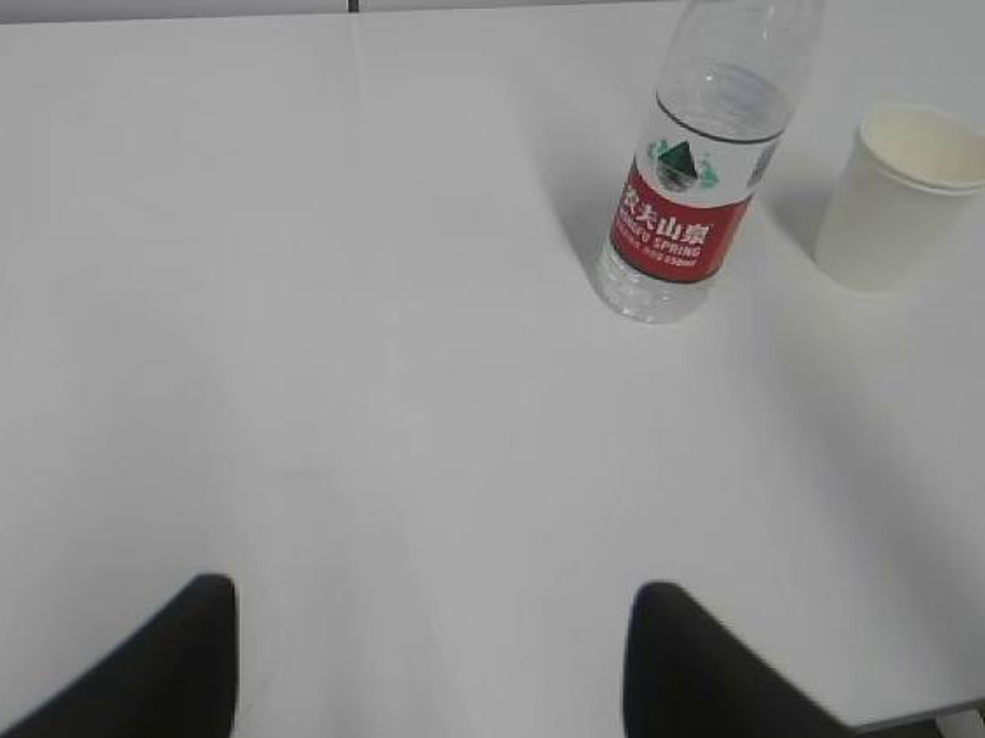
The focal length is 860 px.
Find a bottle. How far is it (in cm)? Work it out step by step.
Position in the image: (733, 74)
Edges: (644, 130), (763, 171)
Size in pixels = √((763 - 644)² + (171 - 130)²) = 126 px
Physical size ≈ 5.8 cm
Depth = focal length · physical size / size in pixels = 860 · 5.8 / 126 = 39.6 cm
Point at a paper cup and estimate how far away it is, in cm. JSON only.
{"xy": [912, 175], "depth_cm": 42.9}
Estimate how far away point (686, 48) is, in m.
0.377
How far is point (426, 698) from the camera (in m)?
0.329
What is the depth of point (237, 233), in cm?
50.3
